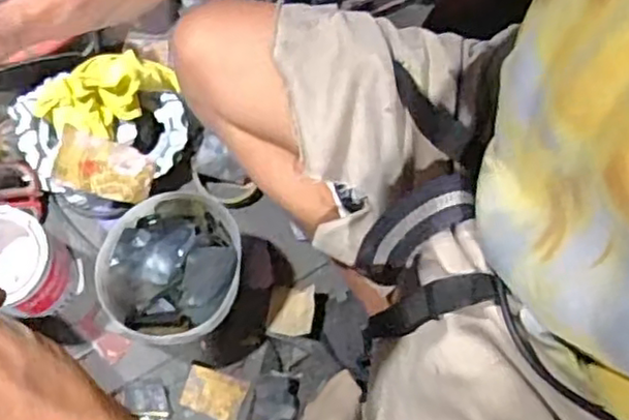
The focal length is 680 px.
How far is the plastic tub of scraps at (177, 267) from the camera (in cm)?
79.0
